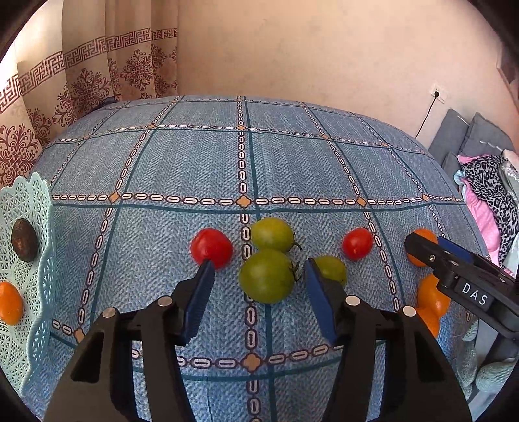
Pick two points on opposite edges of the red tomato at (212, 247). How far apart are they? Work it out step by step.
Real span ≈ 3.0 cm
Opposite edges: (190, 242), (233, 253)
Span in pixels = sqrt((233 - 190)^2 + (253 - 242)^2) = 44 px
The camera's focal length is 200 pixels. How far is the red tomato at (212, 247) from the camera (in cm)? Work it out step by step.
Depth = focal length * real span / span in pixels = 200 * 3.0 / 44 = 13.6 cm
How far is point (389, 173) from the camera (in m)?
0.239
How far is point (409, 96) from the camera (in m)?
0.786
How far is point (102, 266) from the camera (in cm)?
11.9
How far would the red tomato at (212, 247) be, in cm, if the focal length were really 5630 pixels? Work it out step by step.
Depth = focal length * real span / span in pixels = 5630 * 3.0 / 44 = 383.9 cm
